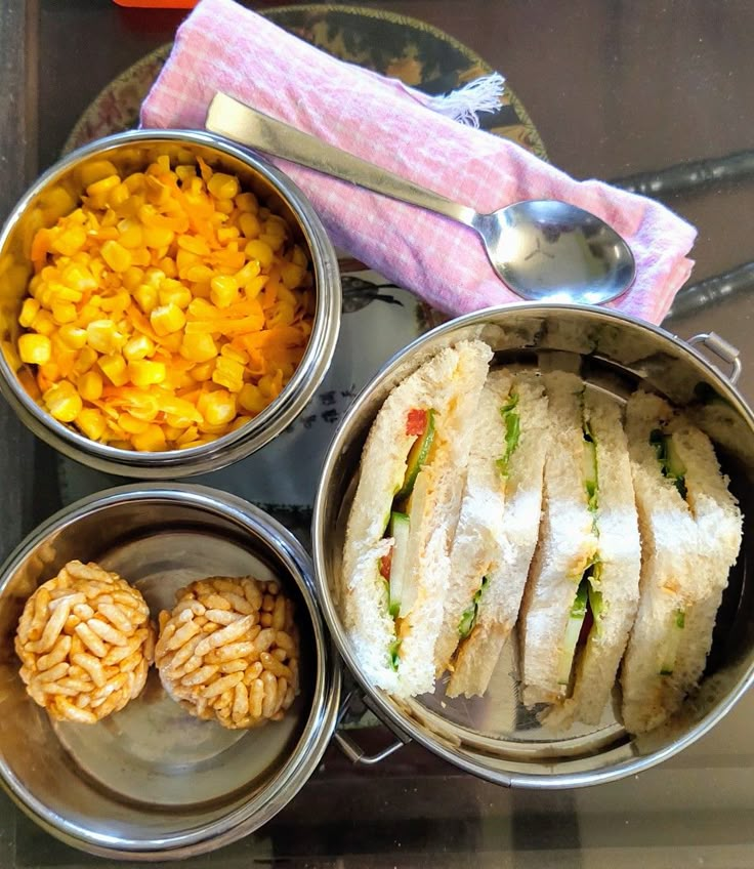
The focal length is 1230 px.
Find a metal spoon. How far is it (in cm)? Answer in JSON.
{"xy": [506, 235], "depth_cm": 46.8}
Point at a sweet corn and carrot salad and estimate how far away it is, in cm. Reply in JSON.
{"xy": [164, 307], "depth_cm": 44.9}
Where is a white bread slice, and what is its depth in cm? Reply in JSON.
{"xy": [426, 529], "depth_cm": 43.2}
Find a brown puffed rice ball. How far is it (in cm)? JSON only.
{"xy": [85, 644], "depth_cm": 44.2}
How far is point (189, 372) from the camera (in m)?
0.459
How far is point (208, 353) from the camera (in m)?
0.452
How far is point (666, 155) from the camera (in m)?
0.523
